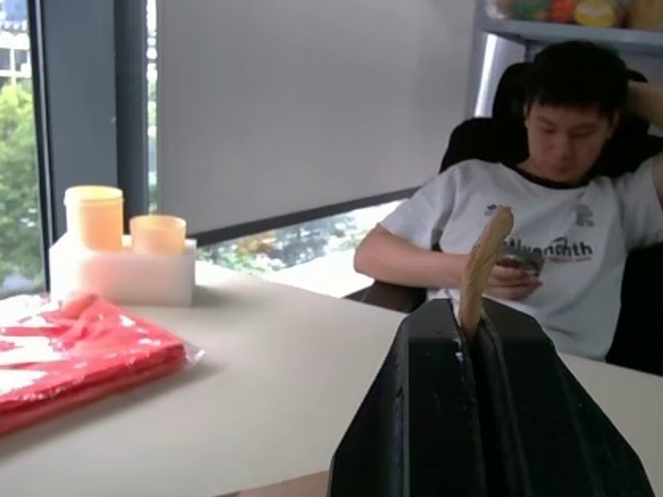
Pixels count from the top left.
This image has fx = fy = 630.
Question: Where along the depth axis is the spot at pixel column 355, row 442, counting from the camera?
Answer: approximately 68 millimeters

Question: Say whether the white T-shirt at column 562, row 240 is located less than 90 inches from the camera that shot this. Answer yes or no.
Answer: yes

